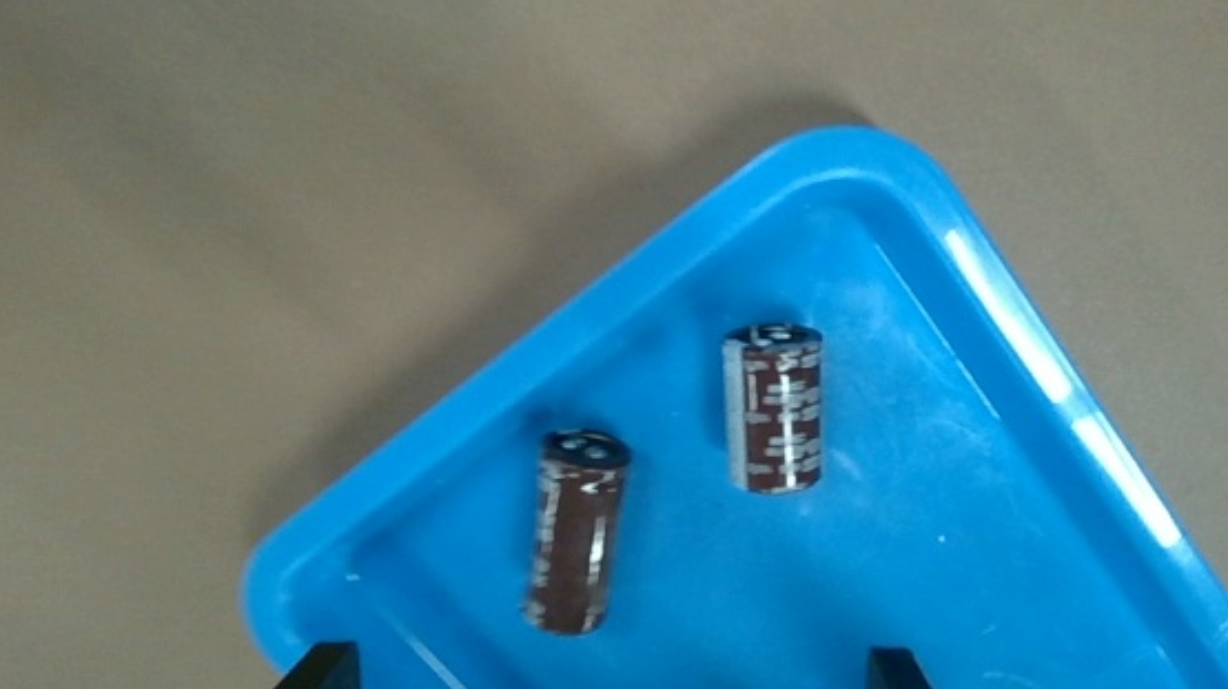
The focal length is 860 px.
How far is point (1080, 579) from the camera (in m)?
0.30
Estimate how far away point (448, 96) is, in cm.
25.8
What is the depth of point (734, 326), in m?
0.27
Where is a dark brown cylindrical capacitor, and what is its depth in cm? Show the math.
Location: (584, 464)
Endpoints: (565, 631), (587, 431)
Apparent size = sqrt((587 - 565)**2 + (631 - 431)**2) = 201 px
Physical size ~ 6.5 cm
Distance from the camera = focal length * physical size / apparent size = 860 * 6.5 / 201 = 27.8 cm
